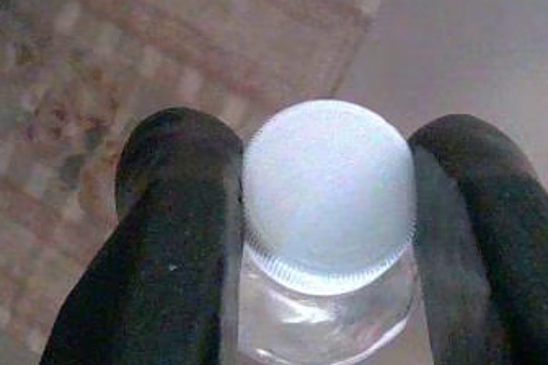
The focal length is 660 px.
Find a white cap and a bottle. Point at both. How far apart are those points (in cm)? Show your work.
White cap: pixel (328, 170), depth: about 9.7 cm
Bottle: pixel (328, 277), depth: about 9.5 cm
Difference in the image plane: about 1.5 cm
Depth difference = 9.7 - 9.5 = 0.2 cm
Total distance = sqrt(difference in the image plane^2 + depth difference^2) = sqrt(1.5^2 + 0.2^2) = 1.5 cm
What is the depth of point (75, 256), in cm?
74.4
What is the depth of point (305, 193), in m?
0.095
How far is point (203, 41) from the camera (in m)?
0.701
